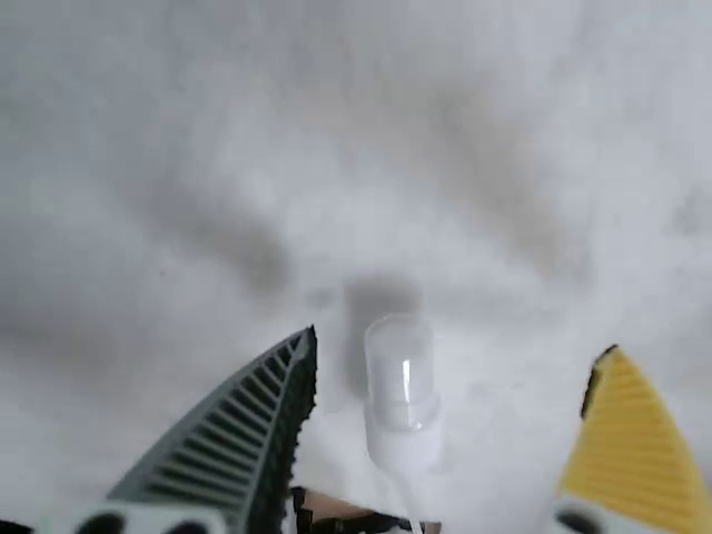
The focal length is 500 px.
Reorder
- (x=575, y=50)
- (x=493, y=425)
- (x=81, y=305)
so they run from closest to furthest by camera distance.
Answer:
(x=575, y=50), (x=81, y=305), (x=493, y=425)

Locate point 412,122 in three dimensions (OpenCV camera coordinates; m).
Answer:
(0.012, -0.032, 0.110)

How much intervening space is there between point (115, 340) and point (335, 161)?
0.09 metres

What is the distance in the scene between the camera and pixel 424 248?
0.426 ft

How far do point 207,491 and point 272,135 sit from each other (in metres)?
0.07

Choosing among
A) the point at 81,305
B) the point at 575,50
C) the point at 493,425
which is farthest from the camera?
the point at 493,425

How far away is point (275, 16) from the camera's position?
98 mm

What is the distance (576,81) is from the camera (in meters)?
0.10

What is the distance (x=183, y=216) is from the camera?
0.12 m

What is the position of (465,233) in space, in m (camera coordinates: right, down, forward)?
(0.028, -0.009, 0.127)

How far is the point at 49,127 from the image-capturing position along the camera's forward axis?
0.11 metres

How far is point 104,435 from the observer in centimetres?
17.9

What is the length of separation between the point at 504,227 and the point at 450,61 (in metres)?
0.04

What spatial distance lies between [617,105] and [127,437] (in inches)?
7.17

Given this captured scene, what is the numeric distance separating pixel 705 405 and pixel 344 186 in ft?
0.47

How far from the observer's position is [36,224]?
126mm

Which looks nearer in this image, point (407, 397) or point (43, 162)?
point (43, 162)

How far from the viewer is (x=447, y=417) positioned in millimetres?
172

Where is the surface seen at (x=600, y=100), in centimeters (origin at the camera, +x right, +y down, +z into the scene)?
(5.2, -3.6, 10.8)

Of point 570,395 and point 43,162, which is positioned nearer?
point 43,162

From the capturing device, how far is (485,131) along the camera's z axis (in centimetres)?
11.2

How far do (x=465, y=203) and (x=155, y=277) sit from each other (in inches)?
3.31
